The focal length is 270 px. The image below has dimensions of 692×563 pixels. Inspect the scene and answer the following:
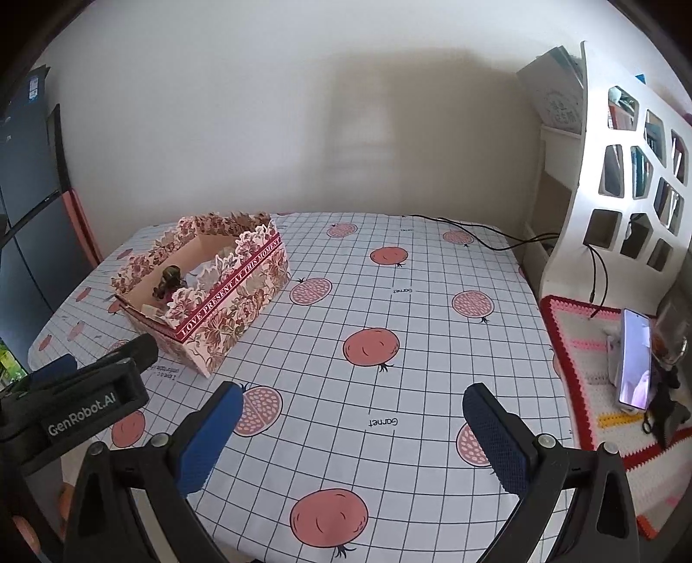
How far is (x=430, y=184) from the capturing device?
0.60 metres

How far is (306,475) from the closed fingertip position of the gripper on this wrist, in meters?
0.17

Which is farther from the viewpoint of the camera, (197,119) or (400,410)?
(197,119)

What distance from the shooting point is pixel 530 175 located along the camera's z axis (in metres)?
0.50

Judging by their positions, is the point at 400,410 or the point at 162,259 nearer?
the point at 400,410

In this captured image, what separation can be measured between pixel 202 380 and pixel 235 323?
0.304 ft

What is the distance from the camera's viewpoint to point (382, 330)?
1.177ft

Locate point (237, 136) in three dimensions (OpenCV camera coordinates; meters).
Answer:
(-0.324, -0.482, 0.603)

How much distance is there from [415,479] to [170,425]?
0.29m

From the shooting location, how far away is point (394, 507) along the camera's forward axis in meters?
0.19

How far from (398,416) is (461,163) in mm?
582

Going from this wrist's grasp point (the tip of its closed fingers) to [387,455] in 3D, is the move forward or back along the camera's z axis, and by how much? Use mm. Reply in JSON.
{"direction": "forward", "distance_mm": 103}

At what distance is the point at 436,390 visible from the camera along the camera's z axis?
28.3cm

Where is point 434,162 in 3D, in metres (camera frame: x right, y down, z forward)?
(0.204, -0.346, 0.560)

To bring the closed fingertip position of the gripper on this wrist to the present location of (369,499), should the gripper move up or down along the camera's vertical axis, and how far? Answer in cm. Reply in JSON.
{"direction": "down", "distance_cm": 14.6}

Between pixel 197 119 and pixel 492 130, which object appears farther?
pixel 197 119

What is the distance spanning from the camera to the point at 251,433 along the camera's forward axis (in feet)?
0.84

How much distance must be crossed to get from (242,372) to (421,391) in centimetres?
22.4

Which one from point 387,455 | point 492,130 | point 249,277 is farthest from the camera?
point 492,130

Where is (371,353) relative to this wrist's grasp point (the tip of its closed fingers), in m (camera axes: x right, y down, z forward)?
(0.025, 0.025, 0.203)

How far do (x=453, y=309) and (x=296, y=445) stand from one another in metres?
0.29

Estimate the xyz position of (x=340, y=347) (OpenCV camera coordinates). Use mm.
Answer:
(-13, 56, 342)

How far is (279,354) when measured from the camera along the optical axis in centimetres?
33.9

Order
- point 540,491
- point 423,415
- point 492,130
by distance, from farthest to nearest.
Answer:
point 492,130
point 423,415
point 540,491

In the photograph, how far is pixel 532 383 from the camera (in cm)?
26.9

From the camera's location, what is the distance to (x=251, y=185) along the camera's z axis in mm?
701

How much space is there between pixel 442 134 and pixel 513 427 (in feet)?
2.11
